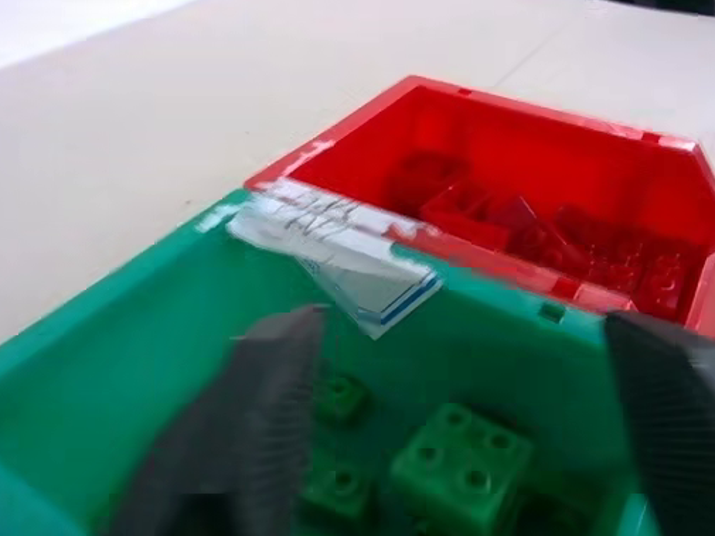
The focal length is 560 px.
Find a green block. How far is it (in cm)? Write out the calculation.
Position in the image: (459, 474)
Edges: (403, 448), (517, 510)
Apparent size = √((517 - 403)² + (510 - 448)²) = 130 px
True size ≈ 3.9 cm
Depth = focal length × true size / apparent size = 560 × 3.9 / 130 = 16.8 cm
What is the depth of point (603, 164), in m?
0.251
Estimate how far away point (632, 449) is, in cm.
8.9
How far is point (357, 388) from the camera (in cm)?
20.5
